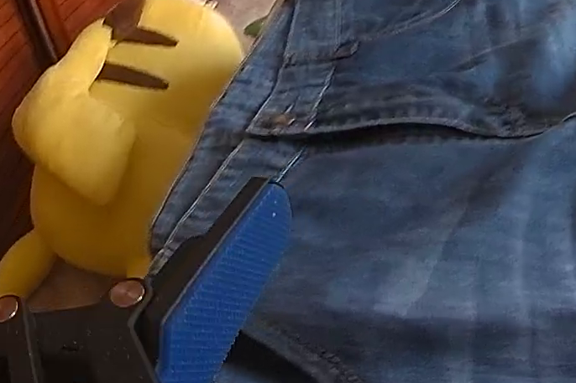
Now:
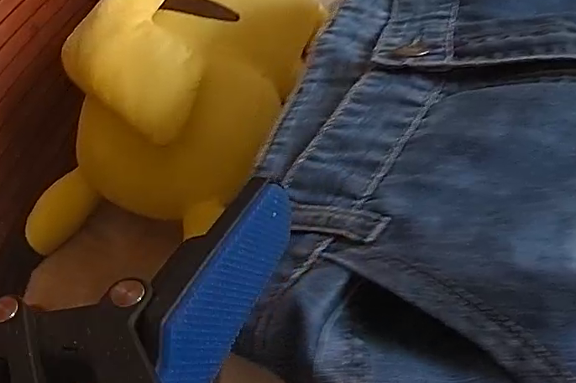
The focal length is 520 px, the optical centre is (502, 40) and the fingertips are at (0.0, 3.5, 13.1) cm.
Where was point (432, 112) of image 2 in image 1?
[289, 175]
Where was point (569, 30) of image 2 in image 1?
[415, 94]
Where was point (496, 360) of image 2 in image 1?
out of view
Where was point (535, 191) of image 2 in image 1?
[362, 244]
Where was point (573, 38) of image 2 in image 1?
[415, 102]
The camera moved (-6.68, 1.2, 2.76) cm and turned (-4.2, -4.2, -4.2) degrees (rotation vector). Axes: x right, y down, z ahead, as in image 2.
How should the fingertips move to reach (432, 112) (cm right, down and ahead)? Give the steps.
In image 1: (289, 175)
Lens distortion: too large to triangulate
Estimated depth ≈ 23.9 cm
Right of the camera = (x − centre x) × depth ÷ focal length = (432 − 502) × 23.9 ÷ 520 = -3.2 cm
Down from the camera = (y − centre y) × depth ÷ focal length = (112 − 40) × 23.9 ÷ 520 = 3.3 cm
Offset = (right, down, depth) − fingertips = (-3.2, 3.3, 23.9) − (0.0, 3.5, 13.1) = (-3.2, -0.2, 10.8) cm
Would the fingertips close on that exact spot? no
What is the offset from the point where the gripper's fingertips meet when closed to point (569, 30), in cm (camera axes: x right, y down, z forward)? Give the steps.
In image 1: (415, 94)
Lens distortion: small
Without the rotation = (415, 94) rotated by (4.2, 4.2, 4.2) degrees = (452, 50)
Shift in x = 452 − 569 = -117 px
Pixels from centre = 452 − 502 = -50 px
Depth = (focal length × move right − pixels from centre × move ahead) ÷ shift = (520 × (-6.68) − (-50) × 2.76) ÷ (-117) = (-3473.6 − (-138)) ÷ (-117) = -3335.6 ÷ (-117) = 28.5 cm
Right of the camera = (x − centre x) × depth ÷ focal length = (569 − 502) × 28.5 ÷ 520 = 3.7 cm
Down from the camera = (y − centre y) × depth ÷ focal length = (30 − 40) × 28.5 ÷ 520 = -0.5 cm
Offset = (right, down, depth) − fingertips = (3.7, -0.5, 28.5) − (0.0, 3.5, 13.1) = (3.7, -4.0, 15.4) cm
Would the fingertips close on that exact spot? no
